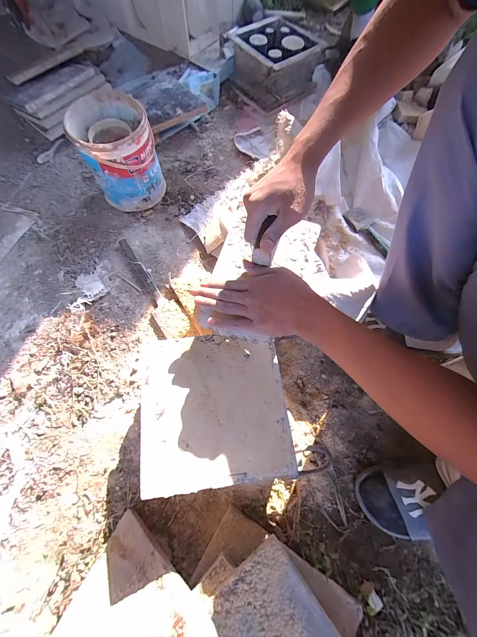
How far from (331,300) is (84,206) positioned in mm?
714

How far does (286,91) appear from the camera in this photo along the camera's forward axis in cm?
84.9

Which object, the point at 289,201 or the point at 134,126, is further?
the point at 134,126

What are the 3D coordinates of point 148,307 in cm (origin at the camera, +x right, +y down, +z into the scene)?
(-21.7, -2.6, 57.0)

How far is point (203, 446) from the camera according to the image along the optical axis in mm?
354

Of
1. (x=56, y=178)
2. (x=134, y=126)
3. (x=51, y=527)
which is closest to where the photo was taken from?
(x=51, y=527)

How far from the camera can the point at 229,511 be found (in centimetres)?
42.2

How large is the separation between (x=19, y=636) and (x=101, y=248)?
28.93 inches

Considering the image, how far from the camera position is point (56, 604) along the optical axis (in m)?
0.390

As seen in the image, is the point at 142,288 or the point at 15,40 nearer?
the point at 142,288

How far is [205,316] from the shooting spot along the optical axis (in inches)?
14.67

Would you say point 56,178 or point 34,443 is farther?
point 56,178

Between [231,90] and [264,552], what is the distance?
4.221 feet

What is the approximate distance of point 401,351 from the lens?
0.272m

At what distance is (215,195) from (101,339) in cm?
50.2

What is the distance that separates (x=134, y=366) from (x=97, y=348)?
0.097m

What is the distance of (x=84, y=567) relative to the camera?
407mm

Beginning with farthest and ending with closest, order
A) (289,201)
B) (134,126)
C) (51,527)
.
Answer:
(134,126)
(51,527)
(289,201)

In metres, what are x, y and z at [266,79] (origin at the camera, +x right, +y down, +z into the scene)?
(0.091, -0.775, 0.767)

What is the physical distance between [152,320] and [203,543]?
44.0 centimetres

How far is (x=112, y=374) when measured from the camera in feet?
1.697

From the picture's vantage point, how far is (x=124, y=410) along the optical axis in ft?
1.616

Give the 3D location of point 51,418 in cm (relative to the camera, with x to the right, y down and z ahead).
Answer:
(-38.6, 20.7, 48.8)
